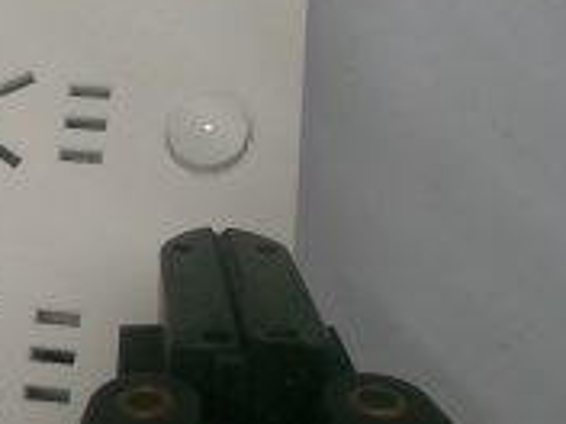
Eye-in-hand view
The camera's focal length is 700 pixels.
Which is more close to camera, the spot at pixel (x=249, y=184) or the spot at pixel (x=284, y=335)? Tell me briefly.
It looks like the spot at pixel (x=284, y=335) is nearer.
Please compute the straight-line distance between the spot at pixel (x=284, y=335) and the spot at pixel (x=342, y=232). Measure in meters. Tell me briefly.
Roughly 0.079 m.
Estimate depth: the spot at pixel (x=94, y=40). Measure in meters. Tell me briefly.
About 0.124 m from the camera.
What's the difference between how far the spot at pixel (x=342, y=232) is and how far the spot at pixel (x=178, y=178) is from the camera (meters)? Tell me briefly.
The spot at pixel (x=342, y=232) is 0.039 m farther back.
